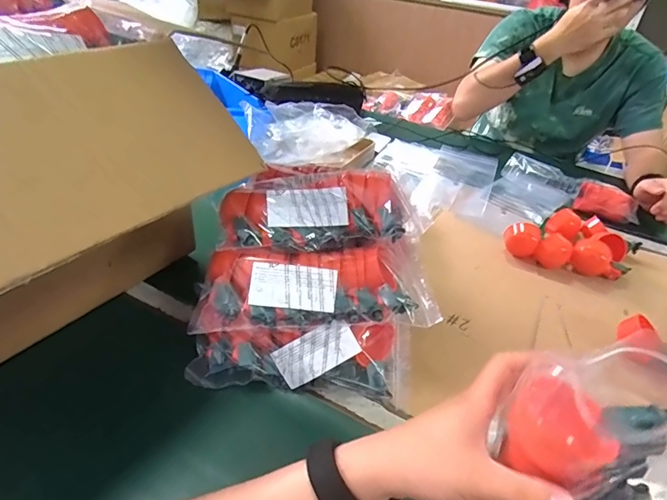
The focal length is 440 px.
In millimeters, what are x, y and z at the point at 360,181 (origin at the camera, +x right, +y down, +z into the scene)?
(34, -87, 568)

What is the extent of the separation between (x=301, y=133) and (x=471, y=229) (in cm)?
42.0

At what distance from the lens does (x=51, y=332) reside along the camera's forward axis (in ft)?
1.881

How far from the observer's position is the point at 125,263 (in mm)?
602

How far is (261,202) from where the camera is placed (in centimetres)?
56.0

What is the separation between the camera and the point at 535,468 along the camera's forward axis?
30.2cm

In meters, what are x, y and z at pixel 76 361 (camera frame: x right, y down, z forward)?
(-0.351, 0.153, 0.609)

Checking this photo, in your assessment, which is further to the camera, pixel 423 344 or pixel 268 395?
pixel 423 344

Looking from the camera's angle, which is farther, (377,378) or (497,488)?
(377,378)

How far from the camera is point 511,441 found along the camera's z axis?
1.022ft

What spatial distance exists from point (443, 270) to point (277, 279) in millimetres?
344

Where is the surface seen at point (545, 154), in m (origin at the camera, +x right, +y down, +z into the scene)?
(0.611, -0.275, 1.274)

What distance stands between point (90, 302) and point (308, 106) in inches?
26.00

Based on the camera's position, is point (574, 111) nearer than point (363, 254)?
No

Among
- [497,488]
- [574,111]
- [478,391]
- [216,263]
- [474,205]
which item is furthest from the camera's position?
[574,111]

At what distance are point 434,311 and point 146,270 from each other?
41.9 cm

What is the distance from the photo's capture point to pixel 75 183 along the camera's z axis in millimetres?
607

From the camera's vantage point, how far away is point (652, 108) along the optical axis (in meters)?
1.131

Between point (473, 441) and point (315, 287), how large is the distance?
0.852ft

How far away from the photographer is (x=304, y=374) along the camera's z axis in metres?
0.523

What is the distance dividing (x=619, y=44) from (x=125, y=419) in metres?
1.410

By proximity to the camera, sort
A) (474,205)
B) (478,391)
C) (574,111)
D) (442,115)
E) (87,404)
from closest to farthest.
(478,391) < (87,404) < (474,205) < (574,111) < (442,115)

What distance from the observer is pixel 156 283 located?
2.386 ft
